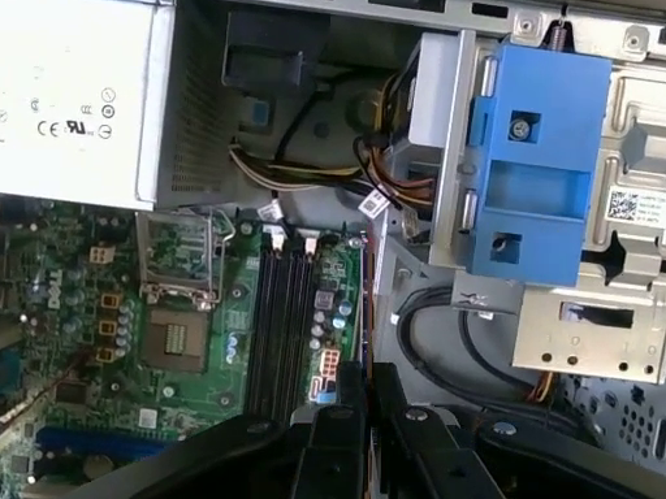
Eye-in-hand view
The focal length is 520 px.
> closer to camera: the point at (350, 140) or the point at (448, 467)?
point at (448, 467)
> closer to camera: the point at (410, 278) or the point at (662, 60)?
point at (662, 60)
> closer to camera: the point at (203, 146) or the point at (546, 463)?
point at (546, 463)
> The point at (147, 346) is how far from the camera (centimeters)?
34.1
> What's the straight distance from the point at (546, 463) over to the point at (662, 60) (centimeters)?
16.0
